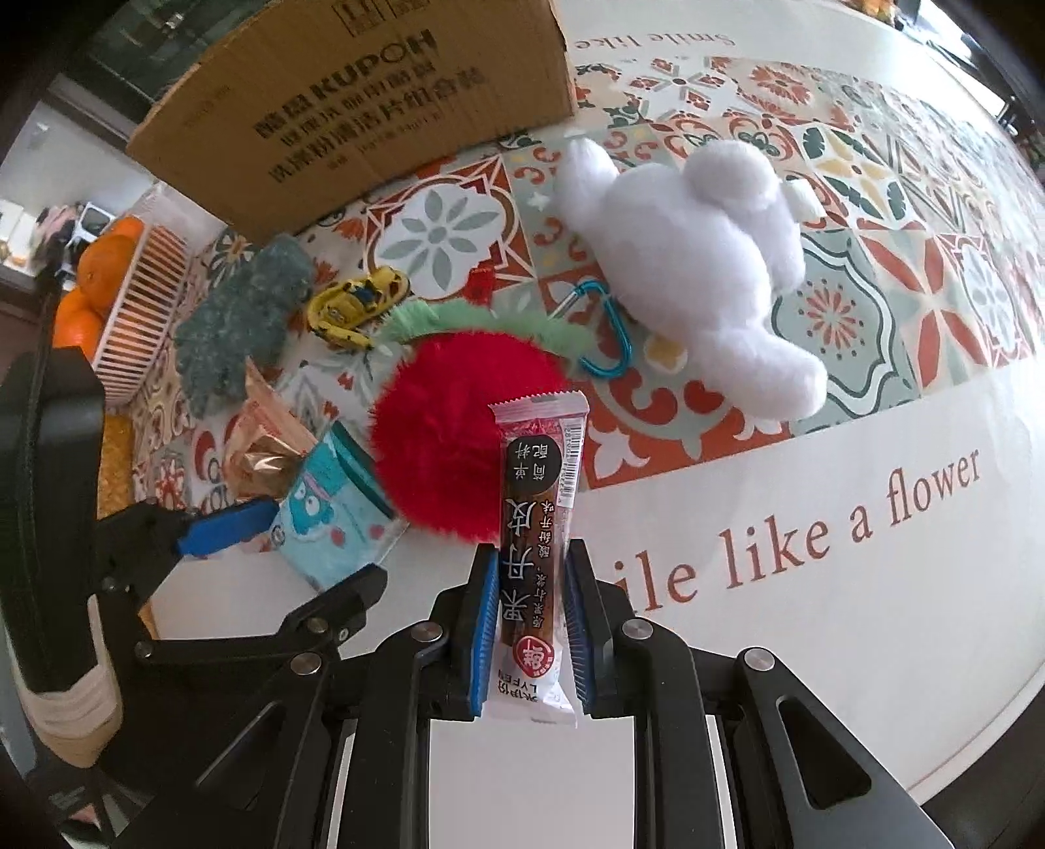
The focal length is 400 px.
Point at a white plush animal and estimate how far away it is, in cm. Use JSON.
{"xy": [698, 249], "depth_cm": 11.3}
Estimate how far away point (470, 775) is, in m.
0.16
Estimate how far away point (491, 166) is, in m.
0.19
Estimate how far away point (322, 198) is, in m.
0.20
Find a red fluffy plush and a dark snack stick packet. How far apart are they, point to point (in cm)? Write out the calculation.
Red fluffy plush: at (437, 443), depth ≈ 12.2 cm
Dark snack stick packet: at (542, 428), depth ≈ 11.5 cm
Gap across the image ≈ 3.2 cm
Depth gap = 12.2 − 11.5 = 0.7 cm
Total distance = √(gap across the image² + depth gap²) = √(3.2² + 0.7²) = 3.3 cm
